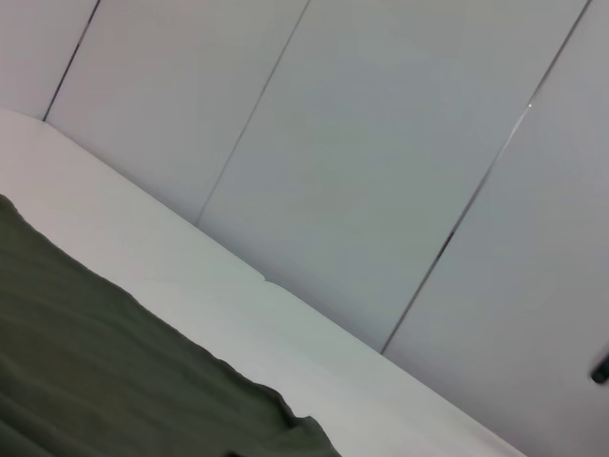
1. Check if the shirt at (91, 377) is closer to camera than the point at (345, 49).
Yes.
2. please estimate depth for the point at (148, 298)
597mm.
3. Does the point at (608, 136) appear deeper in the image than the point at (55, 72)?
No.
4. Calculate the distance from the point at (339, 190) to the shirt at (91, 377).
580mm.
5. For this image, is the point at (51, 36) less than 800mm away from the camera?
No.
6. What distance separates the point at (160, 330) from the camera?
522mm.
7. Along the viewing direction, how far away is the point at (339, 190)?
923mm.
